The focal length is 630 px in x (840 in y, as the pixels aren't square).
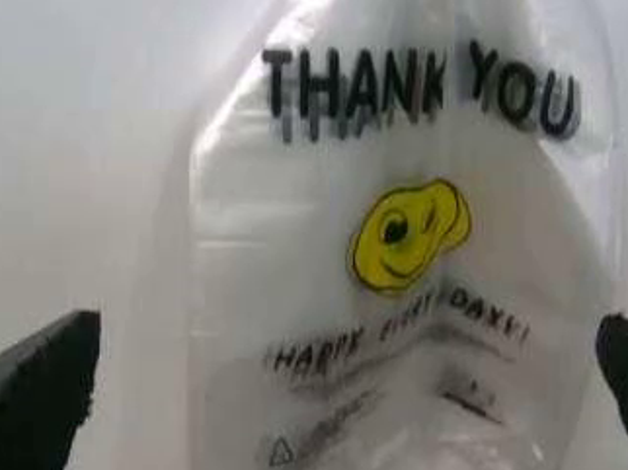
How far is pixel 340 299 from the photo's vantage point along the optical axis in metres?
0.441

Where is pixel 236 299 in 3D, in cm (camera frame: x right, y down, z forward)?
(-5.1, 3.2, 41.4)

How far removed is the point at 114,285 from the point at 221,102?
0.415 ft

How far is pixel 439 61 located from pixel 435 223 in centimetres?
9.6

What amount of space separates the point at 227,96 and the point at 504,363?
28.0 cm

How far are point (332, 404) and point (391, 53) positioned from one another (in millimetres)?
199

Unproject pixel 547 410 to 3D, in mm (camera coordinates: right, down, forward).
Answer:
(189, 107, 507)

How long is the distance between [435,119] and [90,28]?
0.740 feet

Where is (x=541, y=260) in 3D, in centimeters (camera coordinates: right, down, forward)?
(16.6, 1.5, 46.7)

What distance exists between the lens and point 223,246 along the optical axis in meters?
0.406

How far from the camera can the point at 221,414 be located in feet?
1.418

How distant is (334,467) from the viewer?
0.505 m

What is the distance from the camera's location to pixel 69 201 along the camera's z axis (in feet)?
1.336

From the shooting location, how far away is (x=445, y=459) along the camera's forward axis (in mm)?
605

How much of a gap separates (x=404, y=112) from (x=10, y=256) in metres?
0.268

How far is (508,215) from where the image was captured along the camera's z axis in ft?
1.532

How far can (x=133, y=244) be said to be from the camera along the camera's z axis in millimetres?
432

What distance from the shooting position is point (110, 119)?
398mm
